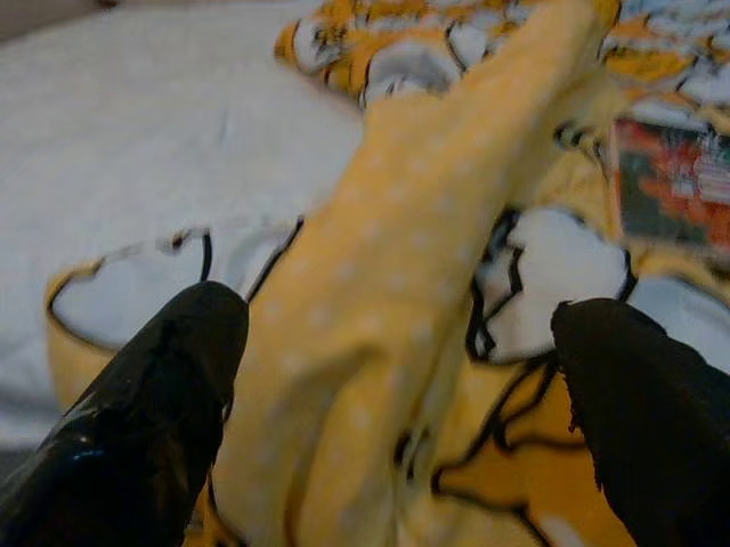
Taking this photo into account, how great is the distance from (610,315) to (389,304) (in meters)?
0.15

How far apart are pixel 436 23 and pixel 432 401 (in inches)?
28.88

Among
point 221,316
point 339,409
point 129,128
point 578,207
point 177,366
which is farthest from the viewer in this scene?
point 129,128

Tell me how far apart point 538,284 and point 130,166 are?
444 mm

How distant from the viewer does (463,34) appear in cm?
49.8

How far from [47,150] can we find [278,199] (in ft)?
1.16

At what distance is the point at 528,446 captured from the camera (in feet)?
0.74

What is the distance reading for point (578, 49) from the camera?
348 millimetres

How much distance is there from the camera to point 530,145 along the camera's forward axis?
301 millimetres

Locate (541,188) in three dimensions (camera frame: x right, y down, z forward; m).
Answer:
(0.115, -0.054, 0.303)

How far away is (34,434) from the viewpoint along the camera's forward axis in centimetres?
33.6

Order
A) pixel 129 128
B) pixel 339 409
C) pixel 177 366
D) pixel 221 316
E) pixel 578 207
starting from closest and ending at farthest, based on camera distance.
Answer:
pixel 177 366
pixel 221 316
pixel 339 409
pixel 578 207
pixel 129 128

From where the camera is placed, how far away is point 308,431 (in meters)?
0.23

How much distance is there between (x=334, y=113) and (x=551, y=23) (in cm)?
26.4

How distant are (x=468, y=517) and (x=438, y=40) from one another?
0.45 m

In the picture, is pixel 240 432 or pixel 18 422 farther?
pixel 18 422

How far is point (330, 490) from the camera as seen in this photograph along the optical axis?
0.23m

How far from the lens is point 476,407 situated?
24.2 centimetres

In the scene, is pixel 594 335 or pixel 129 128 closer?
pixel 594 335

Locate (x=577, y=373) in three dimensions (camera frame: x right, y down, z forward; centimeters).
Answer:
(4.3, 2.1, 9.4)

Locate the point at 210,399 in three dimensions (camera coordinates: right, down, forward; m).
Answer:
(-0.026, 0.021, 0.077)

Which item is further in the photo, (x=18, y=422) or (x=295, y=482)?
(x=18, y=422)

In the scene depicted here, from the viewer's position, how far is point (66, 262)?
0.38 m
